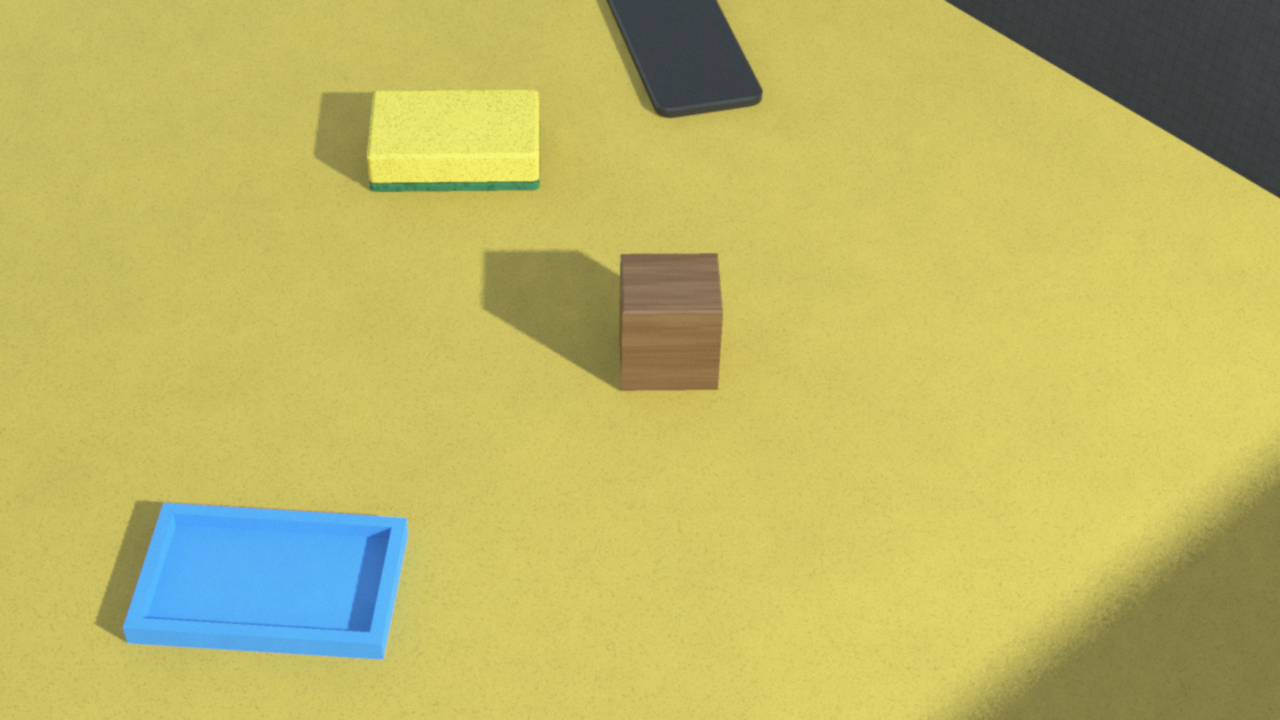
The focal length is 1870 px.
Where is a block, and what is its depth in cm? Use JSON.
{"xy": [670, 321], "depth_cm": 94.3}
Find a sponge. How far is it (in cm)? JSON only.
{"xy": [454, 141], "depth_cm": 108.1}
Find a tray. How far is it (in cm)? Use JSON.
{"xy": [269, 581], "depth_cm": 88.1}
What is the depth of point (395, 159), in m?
1.07
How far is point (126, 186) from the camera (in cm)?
108.9
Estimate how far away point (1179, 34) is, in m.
1.46
